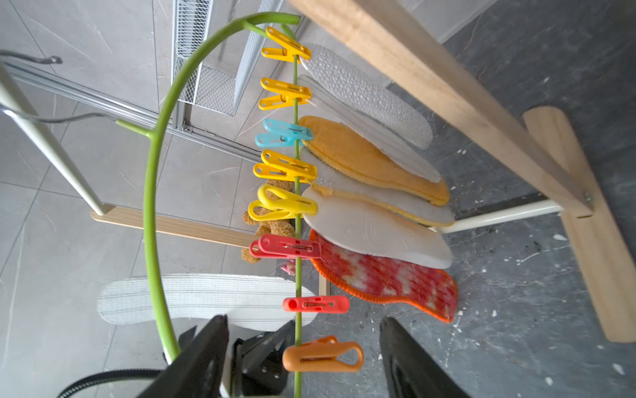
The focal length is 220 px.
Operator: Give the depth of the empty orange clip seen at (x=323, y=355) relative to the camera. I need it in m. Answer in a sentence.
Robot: Looking through the camera, the empty orange clip seen at (x=323, y=355) is about 0.153 m away.
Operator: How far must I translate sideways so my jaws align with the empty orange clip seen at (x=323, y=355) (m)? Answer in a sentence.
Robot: The sideways correction needed to align the end effector with the empty orange clip seen at (x=323, y=355) is 0.011 m right.
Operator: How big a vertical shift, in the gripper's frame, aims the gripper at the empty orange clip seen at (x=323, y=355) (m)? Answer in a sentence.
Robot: From the hand camera's perspective, the empty orange clip seen at (x=323, y=355) is offset from the gripper centerline by 0.070 m down.
